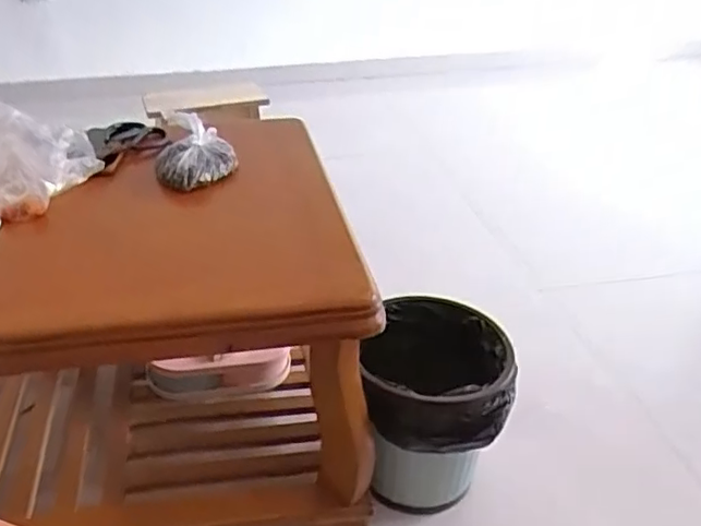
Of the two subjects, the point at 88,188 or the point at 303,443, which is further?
the point at 303,443

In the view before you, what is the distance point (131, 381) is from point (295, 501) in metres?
0.351

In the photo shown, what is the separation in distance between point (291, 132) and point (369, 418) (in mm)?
460

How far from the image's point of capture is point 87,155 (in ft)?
2.927

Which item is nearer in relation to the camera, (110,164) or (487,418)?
(487,418)

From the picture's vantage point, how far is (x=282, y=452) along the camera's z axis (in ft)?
3.263

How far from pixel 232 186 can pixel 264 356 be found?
0.939ft

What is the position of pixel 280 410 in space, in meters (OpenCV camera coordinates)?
(-0.112, 0.235, 1.048)

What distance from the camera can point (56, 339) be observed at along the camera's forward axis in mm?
643

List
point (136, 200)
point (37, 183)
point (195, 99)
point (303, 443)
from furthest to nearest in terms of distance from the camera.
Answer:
point (195, 99)
point (303, 443)
point (136, 200)
point (37, 183)

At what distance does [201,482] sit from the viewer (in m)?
0.964

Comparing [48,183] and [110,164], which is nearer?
[48,183]

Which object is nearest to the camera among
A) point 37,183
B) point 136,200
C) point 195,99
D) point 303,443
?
point 37,183

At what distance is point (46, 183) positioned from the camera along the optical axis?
813mm

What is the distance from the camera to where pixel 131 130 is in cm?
105.7

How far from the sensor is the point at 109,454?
998 millimetres

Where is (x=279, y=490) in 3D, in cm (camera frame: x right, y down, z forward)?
(-10.2, 32.4, 93.9)

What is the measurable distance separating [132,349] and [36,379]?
1.836 feet

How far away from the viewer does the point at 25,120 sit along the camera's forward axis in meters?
0.827

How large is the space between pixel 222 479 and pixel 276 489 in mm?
83

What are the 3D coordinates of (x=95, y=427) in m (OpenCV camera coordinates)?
(-0.402, 0.259, 1.012)

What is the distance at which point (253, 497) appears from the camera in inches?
36.78

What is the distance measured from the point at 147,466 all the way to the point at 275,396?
0.227 metres
